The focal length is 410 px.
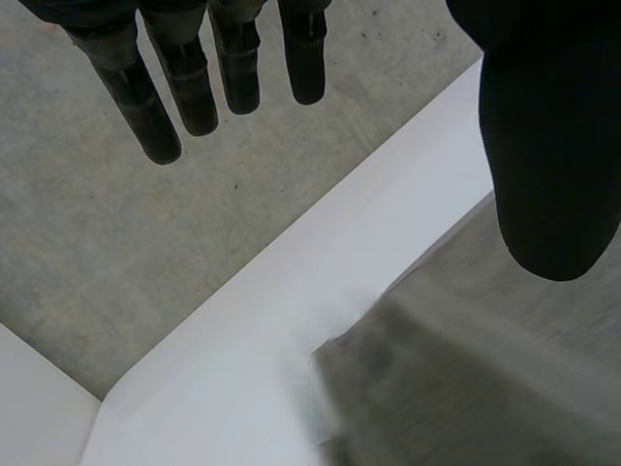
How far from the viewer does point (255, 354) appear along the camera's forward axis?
374 millimetres

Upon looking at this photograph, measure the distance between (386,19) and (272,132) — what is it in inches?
10.34

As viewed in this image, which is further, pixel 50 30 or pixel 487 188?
pixel 50 30

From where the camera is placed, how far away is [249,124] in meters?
0.606

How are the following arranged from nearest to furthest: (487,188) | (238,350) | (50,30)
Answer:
(487,188), (238,350), (50,30)

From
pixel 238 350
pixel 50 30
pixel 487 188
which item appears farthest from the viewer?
pixel 50 30

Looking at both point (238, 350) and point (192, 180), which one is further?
point (192, 180)

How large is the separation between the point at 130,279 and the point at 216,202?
16.8cm

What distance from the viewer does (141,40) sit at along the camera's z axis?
0.543m

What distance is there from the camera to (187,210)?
0.599 metres

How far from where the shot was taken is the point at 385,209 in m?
0.441

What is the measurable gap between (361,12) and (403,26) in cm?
7.6

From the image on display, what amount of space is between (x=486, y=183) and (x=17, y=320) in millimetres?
614

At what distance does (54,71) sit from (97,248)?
0.238m

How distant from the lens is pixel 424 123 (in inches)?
23.84

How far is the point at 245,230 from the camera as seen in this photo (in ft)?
2.064

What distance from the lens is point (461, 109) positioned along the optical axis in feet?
1.780

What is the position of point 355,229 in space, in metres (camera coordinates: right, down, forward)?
(0.051, -0.003, 0.452)

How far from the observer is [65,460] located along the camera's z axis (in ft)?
1.442

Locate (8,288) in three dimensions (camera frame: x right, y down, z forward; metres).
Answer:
(-0.409, 0.076, 0.545)

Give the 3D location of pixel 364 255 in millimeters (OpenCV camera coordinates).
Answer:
(51, 22, 387)

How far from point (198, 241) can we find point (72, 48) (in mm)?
303

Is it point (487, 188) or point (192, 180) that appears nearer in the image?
point (487, 188)
